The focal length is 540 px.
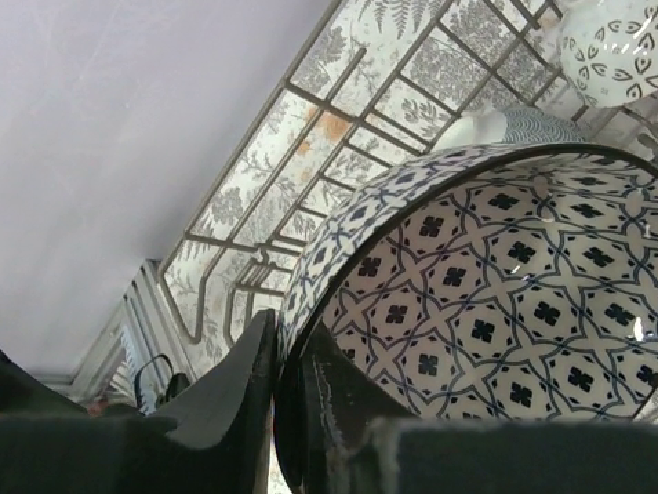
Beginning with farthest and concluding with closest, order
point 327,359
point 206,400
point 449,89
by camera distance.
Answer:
point 449,89 > point 327,359 > point 206,400

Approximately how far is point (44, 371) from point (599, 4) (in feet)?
3.014

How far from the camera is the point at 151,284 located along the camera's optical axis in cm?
80.1

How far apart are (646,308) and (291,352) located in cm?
12.0

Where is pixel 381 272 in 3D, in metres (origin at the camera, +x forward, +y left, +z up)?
(0.177, -0.017, -0.008)

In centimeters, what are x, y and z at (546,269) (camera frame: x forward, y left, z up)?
(18.4, -7.2, -0.8)

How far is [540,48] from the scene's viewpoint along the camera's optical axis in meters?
0.467

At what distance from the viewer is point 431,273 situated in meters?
0.186

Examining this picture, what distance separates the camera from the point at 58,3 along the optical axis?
0.535 m

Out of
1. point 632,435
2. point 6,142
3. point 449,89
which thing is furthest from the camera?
point 6,142

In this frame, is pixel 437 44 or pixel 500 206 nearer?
pixel 500 206

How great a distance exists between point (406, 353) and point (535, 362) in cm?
4.3

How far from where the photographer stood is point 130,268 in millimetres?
823

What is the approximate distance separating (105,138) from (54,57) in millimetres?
120

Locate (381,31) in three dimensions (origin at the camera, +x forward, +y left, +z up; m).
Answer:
(0.597, -0.057, 0.239)

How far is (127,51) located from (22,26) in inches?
4.37

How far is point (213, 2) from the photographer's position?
613mm

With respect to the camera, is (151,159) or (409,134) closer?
(409,134)

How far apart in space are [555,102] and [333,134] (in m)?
0.244

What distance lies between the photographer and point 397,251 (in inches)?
6.99

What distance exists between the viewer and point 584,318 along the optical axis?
7.09 inches

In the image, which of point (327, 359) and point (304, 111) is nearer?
point (327, 359)

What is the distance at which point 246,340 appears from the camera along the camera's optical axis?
0.345 feet
